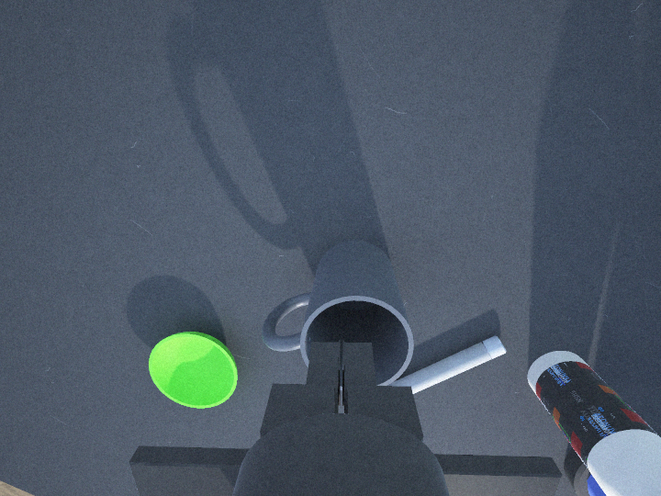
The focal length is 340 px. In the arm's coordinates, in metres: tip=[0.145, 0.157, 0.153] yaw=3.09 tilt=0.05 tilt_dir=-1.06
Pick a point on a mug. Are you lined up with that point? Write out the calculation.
Mug: at (352, 319)
Going straight down, the gripper lands at: (346, 249)
Offset right in the image ~ 0.007 m
Offset up in the image ~ -0.058 m
Image right, in the arm's axes = (cos(yaw), sin(yaw)) = (cos(3.09), sin(3.09)) = (-0.999, 0.052)
Image up, in the arm's axes = (-sin(yaw), cos(yaw)) = (-0.052, -0.999)
Move = offset right * image right + offset up * image up = 0.007 * (-0.999, 0.052) + (-0.058) * (-0.052, -0.999) = (-0.004, 0.058) m
Target = tip + move = (0.145, 0.157) + (-0.004, 0.058) = (0.141, 0.215) m
Length of the move = sqrt((-0.004)**2 + 0.058**2) = 0.058 m
Lined up (within 0.02 m)? 0.058 >= 0.02, so no
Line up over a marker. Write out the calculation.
Marker: at (453, 365)
Going straight down, the gripper lands at: (346, 249)
Offset right in the image ~ 0.098 m
Offset up in the image ~ -0.105 m
Image right, in the arm's axes = (cos(yaw), sin(yaw)) = (cos(3.09), sin(3.09)) = (-0.999, 0.052)
Image up, in the arm's axes = (-sin(yaw), cos(yaw)) = (-0.052, -0.999)
Move = offset right * image right + offset up * image up = 0.098 * (-0.999, 0.052) + (-0.105) * (-0.052, -0.999) = (-0.092, 0.110) m
Target = tip + move = (0.145, 0.157) + (-0.092, 0.110) = (0.053, 0.267) m
Length of the move = sqrt((-0.092)**2 + 0.110**2) = 0.143 m
Lined up before the move (within 0.02 m)? 0.143 >= 0.02, so no
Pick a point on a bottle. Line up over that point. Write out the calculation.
Bottle: at (599, 425)
Going straight down, the gripper lands at: (346, 249)
Offset right in the image ~ 0.181 m
Offset up in the image ~ -0.103 m
Image right, in the arm's axes = (cos(yaw), sin(yaw)) = (cos(3.09), sin(3.09)) = (-0.999, 0.052)
Image up, in the arm's axes = (-sin(yaw), cos(yaw)) = (-0.052, -0.999)
Move = offset right * image right + offset up * image up = 0.181 * (-0.999, 0.052) + (-0.103) * (-0.052, -0.999) = (-0.175, 0.112) m
Target = tip + move = (0.145, 0.157) + (-0.175, 0.112) = (-0.030, 0.269) m
Length of the move = sqrt((-0.175)**2 + 0.112**2) = 0.208 m
Lined up before the move (within 0.02 m)? 0.208 >= 0.02, so no
